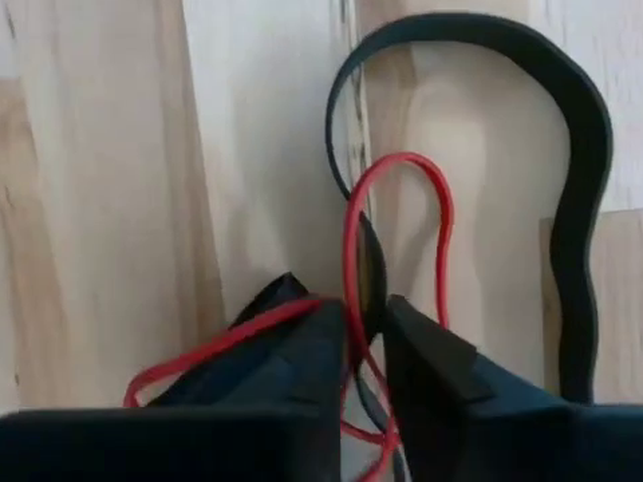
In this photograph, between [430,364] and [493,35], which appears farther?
[493,35]

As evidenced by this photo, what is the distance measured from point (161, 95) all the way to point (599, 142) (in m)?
0.12

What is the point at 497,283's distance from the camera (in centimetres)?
11.9

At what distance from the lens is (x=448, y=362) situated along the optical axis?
70 millimetres

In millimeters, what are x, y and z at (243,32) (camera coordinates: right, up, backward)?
(-20, 53, -111)

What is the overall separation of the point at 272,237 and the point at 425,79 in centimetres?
5.8

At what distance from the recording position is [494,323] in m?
0.12

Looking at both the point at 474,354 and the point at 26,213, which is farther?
the point at 26,213

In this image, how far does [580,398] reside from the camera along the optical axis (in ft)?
0.40

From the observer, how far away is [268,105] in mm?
113

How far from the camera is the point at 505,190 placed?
11.6 centimetres

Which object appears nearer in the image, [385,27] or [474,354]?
[474,354]

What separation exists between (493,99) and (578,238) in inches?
1.73

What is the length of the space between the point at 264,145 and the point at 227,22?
32 mm

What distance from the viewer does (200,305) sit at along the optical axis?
0.12 metres

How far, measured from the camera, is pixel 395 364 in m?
0.09

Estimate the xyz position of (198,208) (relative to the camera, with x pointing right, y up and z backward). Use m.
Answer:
(-0.033, 0.009, -0.116)

